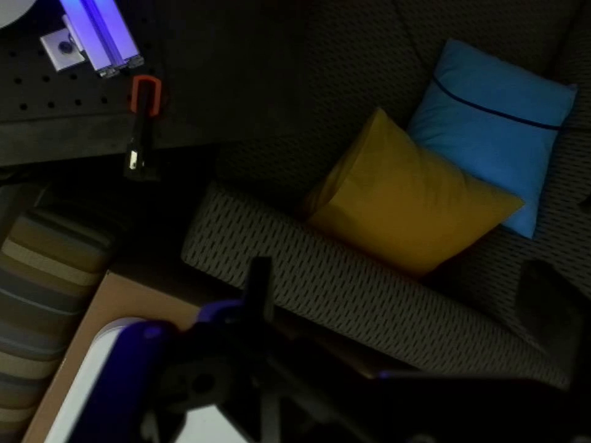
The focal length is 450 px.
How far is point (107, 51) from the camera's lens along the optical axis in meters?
0.457

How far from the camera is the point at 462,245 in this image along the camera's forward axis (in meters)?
0.739

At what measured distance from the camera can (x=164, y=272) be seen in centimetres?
67.0

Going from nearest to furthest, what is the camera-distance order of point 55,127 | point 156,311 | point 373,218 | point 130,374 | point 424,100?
point 130,374, point 55,127, point 156,311, point 373,218, point 424,100

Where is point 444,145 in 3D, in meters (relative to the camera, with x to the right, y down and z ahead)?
(0.245, -0.125, 0.736)

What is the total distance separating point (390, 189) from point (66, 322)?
492mm

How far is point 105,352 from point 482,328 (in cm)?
56.6

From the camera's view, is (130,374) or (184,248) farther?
(184,248)

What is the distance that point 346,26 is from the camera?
759 mm

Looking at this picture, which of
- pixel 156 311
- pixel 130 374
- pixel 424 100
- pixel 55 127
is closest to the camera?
pixel 130 374

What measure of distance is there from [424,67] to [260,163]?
33.9cm

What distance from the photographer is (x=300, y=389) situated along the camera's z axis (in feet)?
0.276

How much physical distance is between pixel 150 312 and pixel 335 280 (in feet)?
0.866

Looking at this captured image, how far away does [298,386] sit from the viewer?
8.5cm

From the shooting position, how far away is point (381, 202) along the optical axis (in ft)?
2.283

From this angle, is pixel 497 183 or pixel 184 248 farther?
pixel 497 183

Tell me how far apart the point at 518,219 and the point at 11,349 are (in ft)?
2.534

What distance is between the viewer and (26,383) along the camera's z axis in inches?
23.81

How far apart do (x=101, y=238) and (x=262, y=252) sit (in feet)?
0.729

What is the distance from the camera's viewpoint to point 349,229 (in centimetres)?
71.9

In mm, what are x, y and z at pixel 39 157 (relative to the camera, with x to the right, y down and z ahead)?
(-268, -67, 485)

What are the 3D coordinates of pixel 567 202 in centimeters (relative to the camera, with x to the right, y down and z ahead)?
(44.6, -3.1, 72.5)

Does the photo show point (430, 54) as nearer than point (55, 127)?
No
